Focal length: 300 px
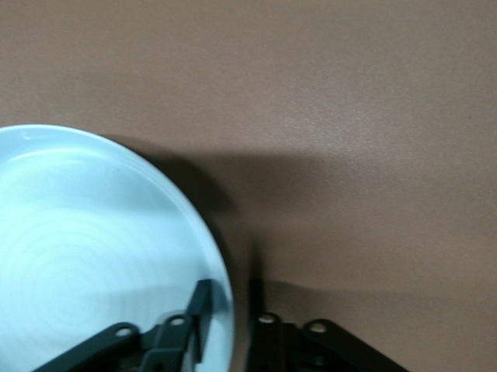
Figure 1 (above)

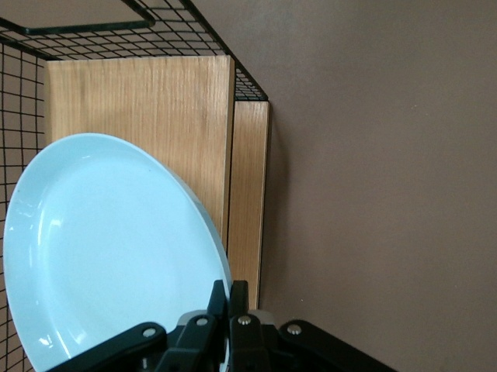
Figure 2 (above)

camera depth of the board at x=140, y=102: 21.4 centimetres
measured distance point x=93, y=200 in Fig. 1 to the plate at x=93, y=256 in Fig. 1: 2.9 centimetres
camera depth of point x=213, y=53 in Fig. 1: 14.7 centimetres
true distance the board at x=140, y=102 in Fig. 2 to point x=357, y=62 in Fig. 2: 23.9 centimetres
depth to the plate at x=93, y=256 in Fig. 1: 15.1 centimetres
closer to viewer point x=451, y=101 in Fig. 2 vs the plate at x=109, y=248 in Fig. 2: the plate at x=109, y=248 in Fig. 2
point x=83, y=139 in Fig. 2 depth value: 16.6 centimetres
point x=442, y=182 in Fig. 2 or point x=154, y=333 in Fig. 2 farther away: point x=442, y=182 in Fig. 2
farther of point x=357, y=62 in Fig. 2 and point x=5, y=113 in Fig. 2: point x=5, y=113 in Fig. 2
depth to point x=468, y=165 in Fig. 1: 14.2 centimetres
